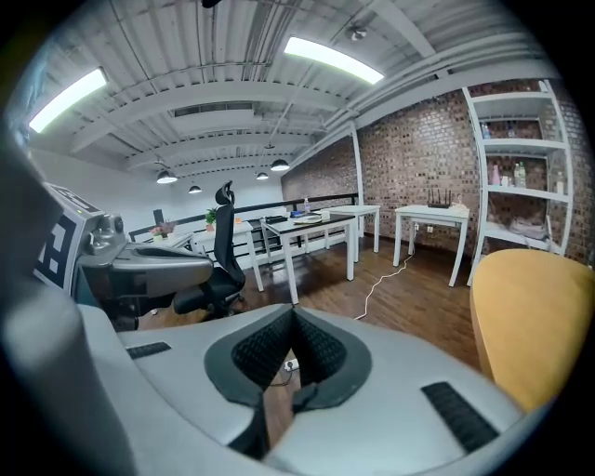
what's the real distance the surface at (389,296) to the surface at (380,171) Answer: roughly 231 centimetres
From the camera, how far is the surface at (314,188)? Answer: 481 centimetres or so.
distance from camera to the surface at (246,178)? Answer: It's 561 centimetres away.
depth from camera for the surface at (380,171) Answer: Roughly 238 centimetres.
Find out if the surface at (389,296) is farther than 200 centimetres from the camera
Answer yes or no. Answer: no
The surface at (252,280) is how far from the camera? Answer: 183 centimetres from the camera.
